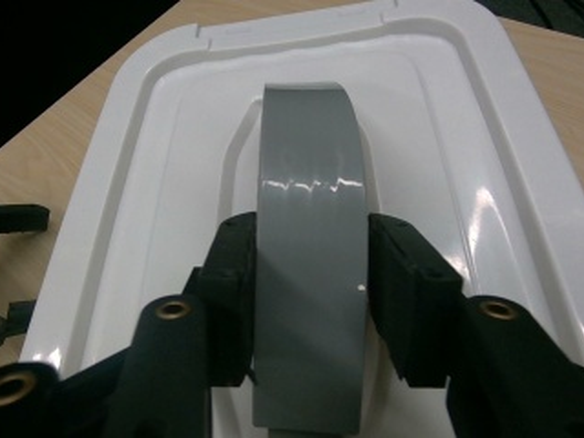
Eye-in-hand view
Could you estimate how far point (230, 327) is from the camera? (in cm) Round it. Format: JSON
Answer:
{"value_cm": 7}
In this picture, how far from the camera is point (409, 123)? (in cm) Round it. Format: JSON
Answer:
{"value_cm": 15}
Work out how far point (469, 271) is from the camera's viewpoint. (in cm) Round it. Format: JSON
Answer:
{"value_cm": 11}
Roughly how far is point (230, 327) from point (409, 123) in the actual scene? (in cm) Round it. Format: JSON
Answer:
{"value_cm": 11}
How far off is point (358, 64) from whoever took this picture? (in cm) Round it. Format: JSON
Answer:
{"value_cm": 17}
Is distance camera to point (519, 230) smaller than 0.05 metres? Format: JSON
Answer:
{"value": false}
